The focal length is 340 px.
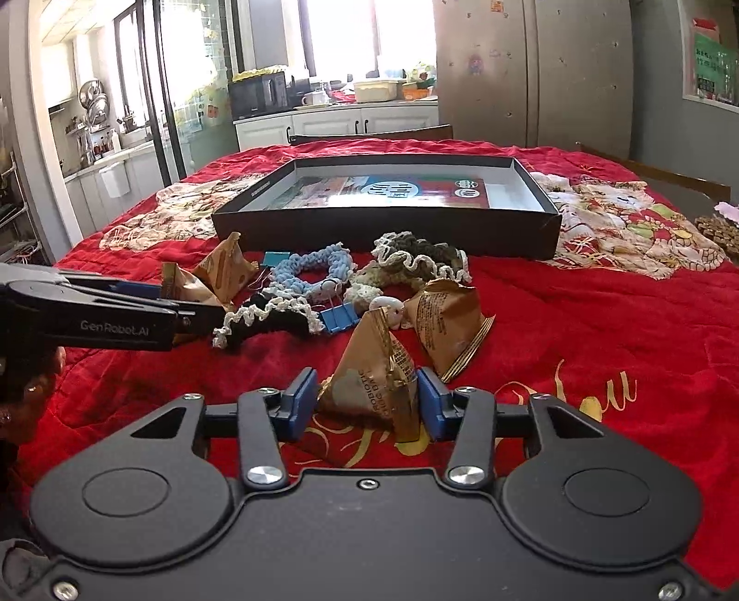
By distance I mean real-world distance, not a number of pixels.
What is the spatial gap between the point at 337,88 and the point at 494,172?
199.7 centimetres

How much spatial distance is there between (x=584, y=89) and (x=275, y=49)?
2060 millimetres

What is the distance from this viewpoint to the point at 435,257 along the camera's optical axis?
0.264 metres

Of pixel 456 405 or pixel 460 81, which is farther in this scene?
pixel 460 81

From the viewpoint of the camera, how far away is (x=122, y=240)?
1.348 ft

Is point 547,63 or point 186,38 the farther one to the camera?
point 186,38

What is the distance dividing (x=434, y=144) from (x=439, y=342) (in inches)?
22.14

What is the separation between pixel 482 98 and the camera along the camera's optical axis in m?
1.253

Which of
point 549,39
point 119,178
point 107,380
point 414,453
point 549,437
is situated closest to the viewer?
point 549,437

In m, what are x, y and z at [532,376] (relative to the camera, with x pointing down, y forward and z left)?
(0.046, 0.165, -0.088)

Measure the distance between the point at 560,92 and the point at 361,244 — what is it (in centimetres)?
141.7

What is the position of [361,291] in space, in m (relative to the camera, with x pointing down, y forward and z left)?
(0.001, 0.222, 0.003)

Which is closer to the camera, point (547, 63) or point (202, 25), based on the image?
point (547, 63)

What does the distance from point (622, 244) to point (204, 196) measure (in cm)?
60.2

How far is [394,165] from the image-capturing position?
456mm

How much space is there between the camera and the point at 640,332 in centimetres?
17.7

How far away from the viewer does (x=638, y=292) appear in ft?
0.697

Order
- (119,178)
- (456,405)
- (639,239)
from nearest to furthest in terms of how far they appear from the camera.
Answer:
(456,405) < (639,239) < (119,178)

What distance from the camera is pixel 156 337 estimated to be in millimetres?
150

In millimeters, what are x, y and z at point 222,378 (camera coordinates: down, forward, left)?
(50, 181, 83)

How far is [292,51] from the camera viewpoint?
1994 millimetres

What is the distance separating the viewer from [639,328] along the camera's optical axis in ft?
0.590

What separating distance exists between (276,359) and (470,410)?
136 mm
